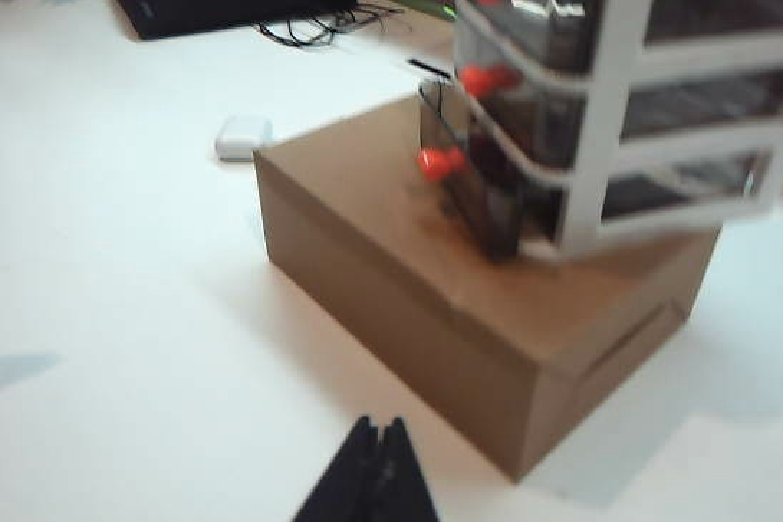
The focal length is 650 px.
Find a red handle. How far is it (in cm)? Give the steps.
Location: (437, 164)
Endpoints: (417, 165), (466, 162)
Size in the image = √((466 - 417)² + (165 - 162)²) = 49 px
Physical size ≈ 2.8 cm
Distance from the camera = focal length × physical size / size in the image = 650 × 2.8 / 49 = 37.1 cm
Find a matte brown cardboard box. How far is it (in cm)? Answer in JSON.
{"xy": [513, 347], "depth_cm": 29.2}
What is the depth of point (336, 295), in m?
0.41
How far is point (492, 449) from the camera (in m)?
0.34
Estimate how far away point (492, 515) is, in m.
0.32
